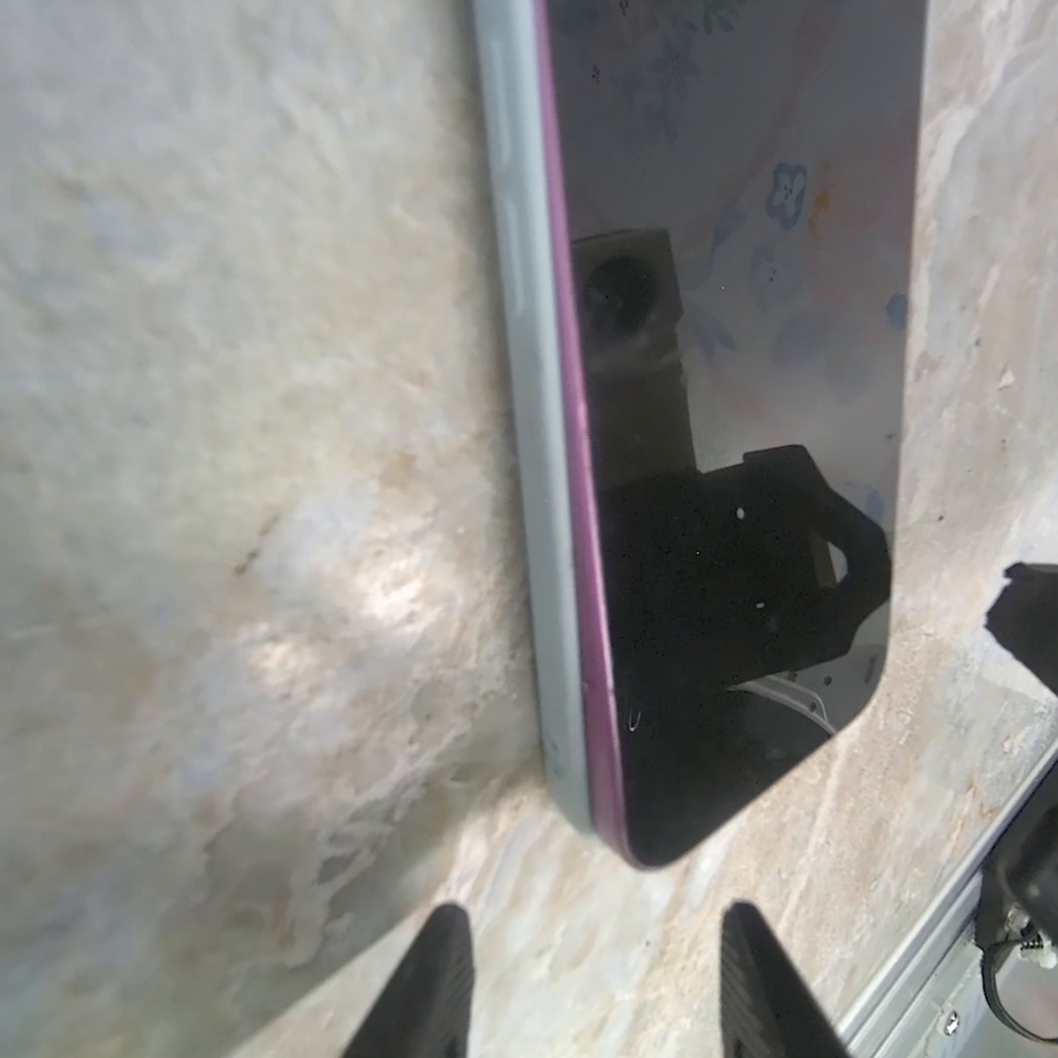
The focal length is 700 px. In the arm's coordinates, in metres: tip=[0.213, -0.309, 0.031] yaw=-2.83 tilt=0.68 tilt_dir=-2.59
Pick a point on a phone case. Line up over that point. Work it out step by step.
Phone case: pixel (521, 328)
Where the gripper would land: (501, 848)
Offset right in the picture ≈ 0.002 m
Offset up in the picture ≈ 0.073 m
Picture right, in the arm's axes = (cos(yaw), sin(yaw)) = (cos(-2.83), sin(-2.83)) = (-0.952, -0.307)
Picture up, in the arm's axes = (-sin(yaw), cos(yaw)) = (0.307, -0.952)
Move = offset right × picture right + offset up × picture up = 0.002 × (-0.952, -0.307) + 0.073 × (0.307, -0.952) = (0.021, -0.070) m
Target = tip + move = (0.213, -0.309) + (0.021, -0.070) = (0.234, -0.379) m
Length of the move = √(0.021² + (-0.070)²) = 0.073 m
Lined up to begin with (within 0.02 m)? 0.073 ≥ 0.02, so no
